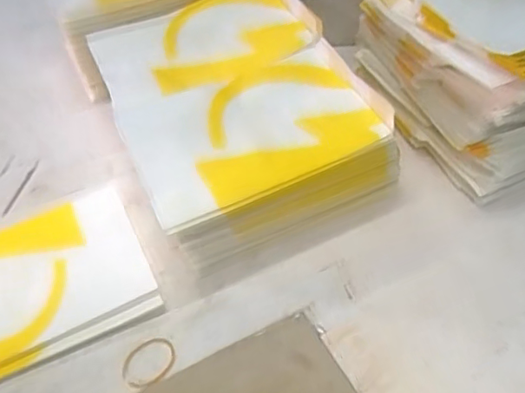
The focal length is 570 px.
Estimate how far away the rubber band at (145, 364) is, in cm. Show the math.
Edge pixels: (122, 377), (175, 350)
Real size ~ 4.1 cm
Size in pixels = sqrt((175 - 122)**2 + (377 - 350)**2) = 59 px
Depth = focal length * real size / size in pixels = 570 * 4.1 / 59 = 39.6 cm
